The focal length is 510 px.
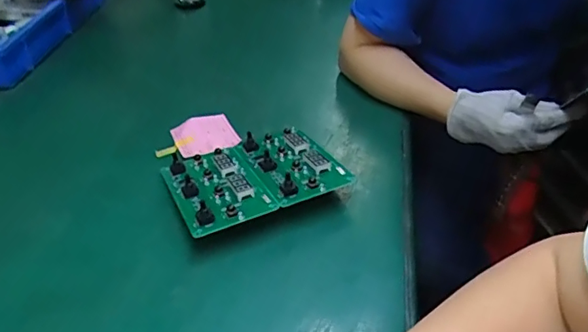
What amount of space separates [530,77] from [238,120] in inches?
22.83

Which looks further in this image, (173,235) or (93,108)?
(93,108)

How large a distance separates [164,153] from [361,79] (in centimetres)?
33.5

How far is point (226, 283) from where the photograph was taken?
0.524 m

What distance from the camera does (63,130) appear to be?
0.749m

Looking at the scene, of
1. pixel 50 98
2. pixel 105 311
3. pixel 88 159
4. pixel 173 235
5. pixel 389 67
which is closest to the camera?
pixel 105 311

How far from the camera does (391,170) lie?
657 millimetres

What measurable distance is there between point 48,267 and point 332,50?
538mm

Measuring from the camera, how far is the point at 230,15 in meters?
1.057

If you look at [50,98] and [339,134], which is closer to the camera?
[339,134]

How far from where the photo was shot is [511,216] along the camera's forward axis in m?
1.005

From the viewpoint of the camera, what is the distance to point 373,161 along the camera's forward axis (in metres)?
0.685

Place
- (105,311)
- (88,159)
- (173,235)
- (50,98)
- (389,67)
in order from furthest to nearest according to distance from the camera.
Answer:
(50,98) > (389,67) > (88,159) > (173,235) > (105,311)

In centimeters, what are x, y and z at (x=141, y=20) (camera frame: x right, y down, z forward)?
(-34.4, -32.9, 115.2)

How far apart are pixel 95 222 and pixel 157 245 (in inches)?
3.72

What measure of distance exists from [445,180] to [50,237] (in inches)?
26.24

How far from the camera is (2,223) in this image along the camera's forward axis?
593mm

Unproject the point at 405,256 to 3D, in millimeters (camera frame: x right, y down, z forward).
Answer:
(122, 99, 556)

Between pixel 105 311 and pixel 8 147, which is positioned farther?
pixel 8 147

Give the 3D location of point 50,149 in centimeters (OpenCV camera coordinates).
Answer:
(-34.1, -2.2, 71.2)

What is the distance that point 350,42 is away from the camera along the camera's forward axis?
0.815 meters

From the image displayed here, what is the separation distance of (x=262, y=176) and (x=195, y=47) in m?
0.442

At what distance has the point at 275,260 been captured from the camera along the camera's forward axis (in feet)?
1.808
